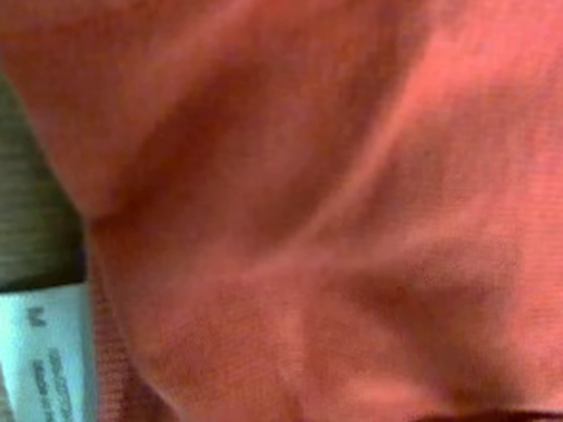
i need the depth for the spot at pixel x=367, y=260
(Unit: inches) Reply in plain English.
Answer:
About 3.0 in from the camera.
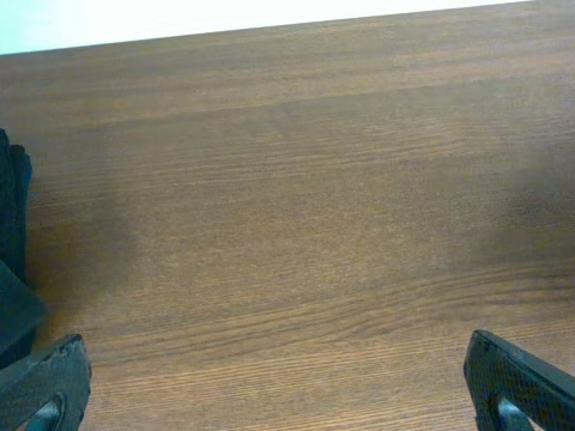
i need the depth for the spot at pixel x=501, y=168
(Unit: inches) Reply in plain English.
Answer:
About 15.9 in from the camera.
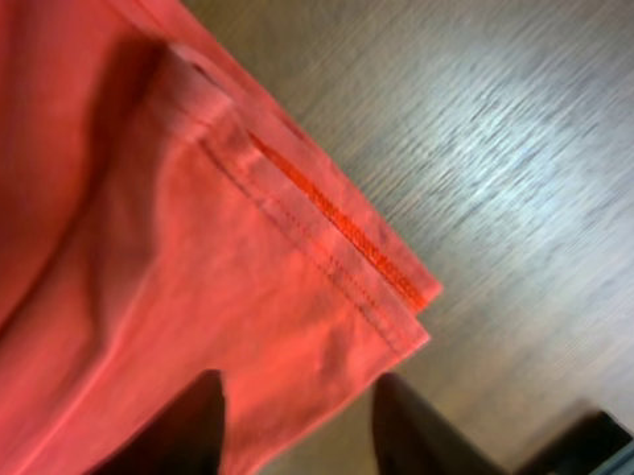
i need the depth for the spot at pixel x=278, y=334
(Unit: inches) Reply in plain English.
Answer:
About 6.9 in from the camera.
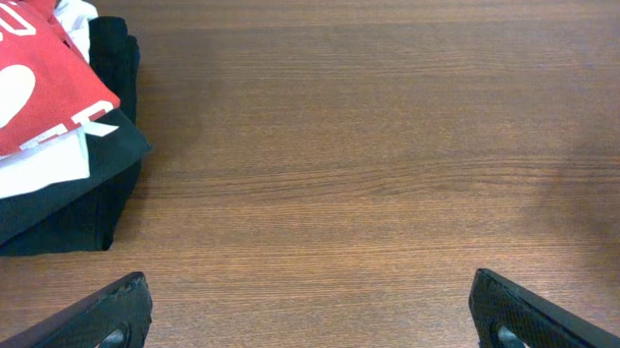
i need the depth for the spot at pixel x=28, y=226
(Unit: inches) Reply in plain English.
Answer:
About 11.1 in from the camera.
